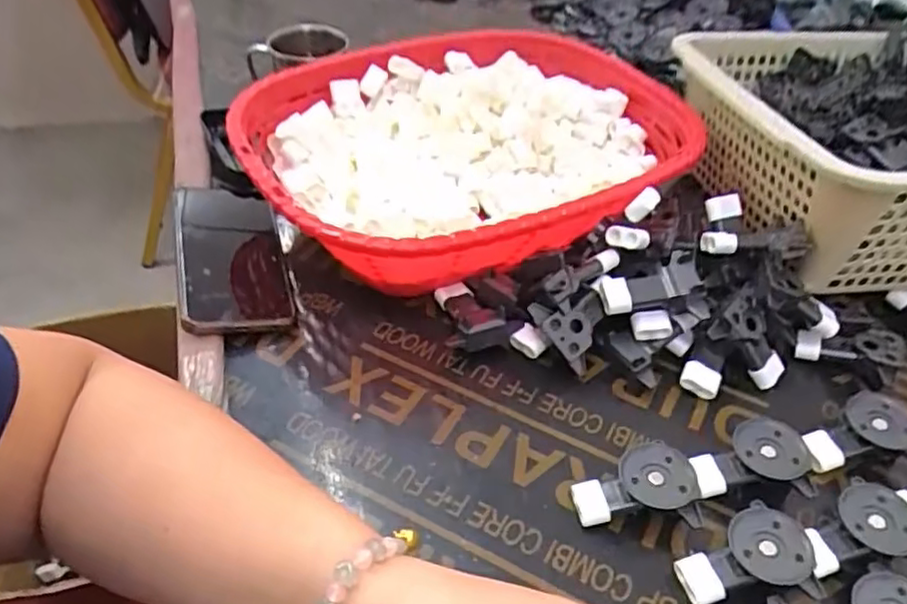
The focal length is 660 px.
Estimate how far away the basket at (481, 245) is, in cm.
56.0
